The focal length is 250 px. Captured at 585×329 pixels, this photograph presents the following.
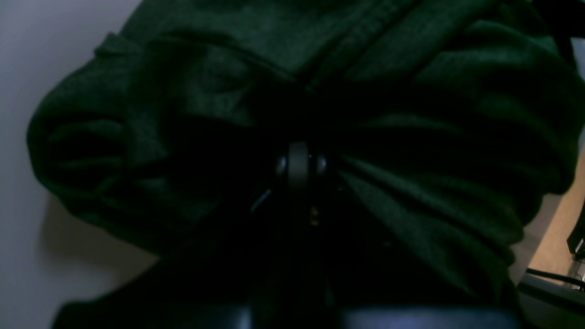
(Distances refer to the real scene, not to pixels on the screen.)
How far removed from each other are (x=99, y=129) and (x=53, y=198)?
3.8 centimetres

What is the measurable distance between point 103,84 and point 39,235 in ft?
0.222

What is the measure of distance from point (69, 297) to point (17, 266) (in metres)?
0.023

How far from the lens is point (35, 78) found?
0.303ft

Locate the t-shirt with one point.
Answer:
[411,114]

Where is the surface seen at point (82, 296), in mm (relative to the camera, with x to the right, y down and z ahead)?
(-91, 55, 104)

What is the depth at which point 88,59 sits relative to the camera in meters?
0.095

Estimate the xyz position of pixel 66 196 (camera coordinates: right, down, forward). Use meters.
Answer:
(-0.083, 0.010, 0.089)

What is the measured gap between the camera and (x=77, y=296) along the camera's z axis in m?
0.104

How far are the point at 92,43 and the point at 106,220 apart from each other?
0.069 metres

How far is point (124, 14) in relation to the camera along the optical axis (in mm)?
97

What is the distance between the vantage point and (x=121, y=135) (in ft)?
0.299

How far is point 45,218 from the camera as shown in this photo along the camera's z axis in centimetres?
9.8

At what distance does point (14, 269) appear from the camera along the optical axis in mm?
98

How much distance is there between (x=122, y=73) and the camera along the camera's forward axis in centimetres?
9.0
